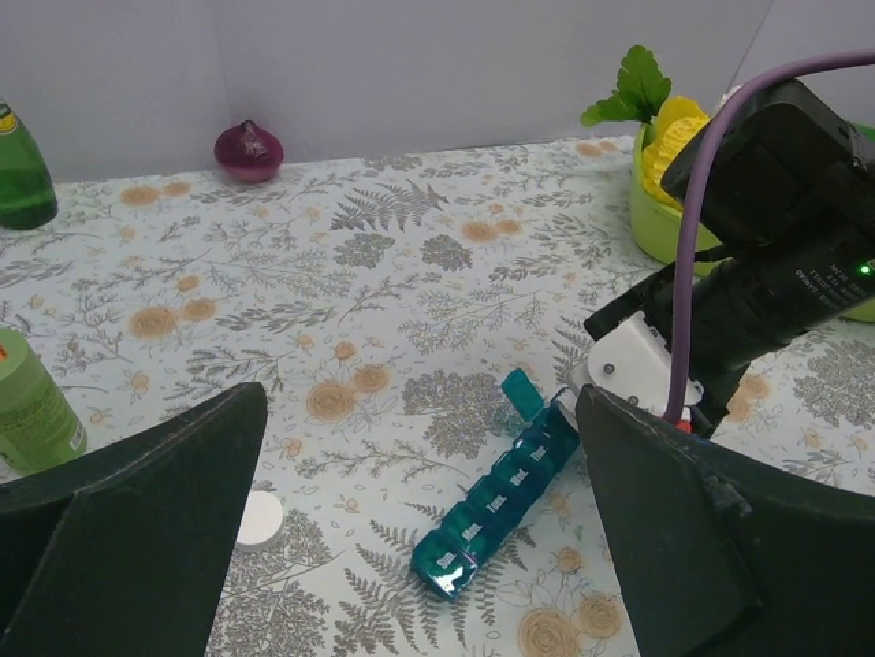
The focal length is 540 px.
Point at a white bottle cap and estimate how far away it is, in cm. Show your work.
Position in the image: (260, 533)
Edges: (254, 551), (270, 493)
Apparent size = sqrt((270 - 254)^2 + (551 - 493)^2) = 60 px
True size: about 3.9 cm
Depth = focal length * true size / apparent size = 540 * 3.9 / 60 = 35.1 cm
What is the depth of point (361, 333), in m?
0.502
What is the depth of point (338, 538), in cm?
37.2
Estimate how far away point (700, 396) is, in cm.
30.2
